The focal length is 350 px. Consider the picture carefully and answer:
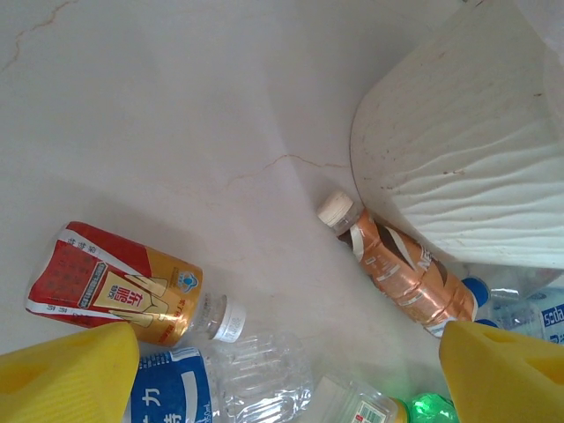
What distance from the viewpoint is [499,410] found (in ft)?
0.23

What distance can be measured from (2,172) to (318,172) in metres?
0.25

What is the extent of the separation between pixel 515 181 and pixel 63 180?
303mm

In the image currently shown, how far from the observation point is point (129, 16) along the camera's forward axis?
28.8 cm

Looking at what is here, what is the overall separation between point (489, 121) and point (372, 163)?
0.394 feet

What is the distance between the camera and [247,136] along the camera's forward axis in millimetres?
313

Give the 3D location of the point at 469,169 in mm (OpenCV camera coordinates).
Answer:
(124, -27, 228)

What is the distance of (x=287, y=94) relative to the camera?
1.102ft

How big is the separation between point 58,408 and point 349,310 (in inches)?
11.39

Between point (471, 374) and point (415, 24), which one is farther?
point (415, 24)

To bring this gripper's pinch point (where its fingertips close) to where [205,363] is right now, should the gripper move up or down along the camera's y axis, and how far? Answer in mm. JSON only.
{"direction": "down", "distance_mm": 64}

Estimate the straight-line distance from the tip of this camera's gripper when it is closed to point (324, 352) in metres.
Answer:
0.24

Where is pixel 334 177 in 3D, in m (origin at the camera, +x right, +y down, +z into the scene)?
(0.051, -0.033, 0.342)

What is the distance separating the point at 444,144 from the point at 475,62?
0.177 feet

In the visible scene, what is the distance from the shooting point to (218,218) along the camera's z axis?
0.958 feet

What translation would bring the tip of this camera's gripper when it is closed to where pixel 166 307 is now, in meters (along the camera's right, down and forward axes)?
(-0.074, 0.025, 0.120)

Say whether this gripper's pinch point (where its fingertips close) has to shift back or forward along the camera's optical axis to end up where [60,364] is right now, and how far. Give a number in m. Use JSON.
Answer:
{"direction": "back", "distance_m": 0.024}

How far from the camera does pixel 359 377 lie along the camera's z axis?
32.1 cm

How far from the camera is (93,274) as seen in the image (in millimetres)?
201

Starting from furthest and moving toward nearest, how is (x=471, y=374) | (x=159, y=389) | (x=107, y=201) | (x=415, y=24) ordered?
(x=415, y=24) > (x=107, y=201) > (x=159, y=389) > (x=471, y=374)

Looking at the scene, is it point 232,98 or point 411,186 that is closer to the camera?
point 411,186

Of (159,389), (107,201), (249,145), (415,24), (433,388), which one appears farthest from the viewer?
(415,24)

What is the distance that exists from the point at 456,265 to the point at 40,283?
355 mm

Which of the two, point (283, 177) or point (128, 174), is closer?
point (128, 174)

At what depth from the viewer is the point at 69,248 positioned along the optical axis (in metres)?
0.20

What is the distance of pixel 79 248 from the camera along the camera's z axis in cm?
20.1

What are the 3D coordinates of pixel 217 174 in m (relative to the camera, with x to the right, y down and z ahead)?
(-0.056, -0.032, 0.297)
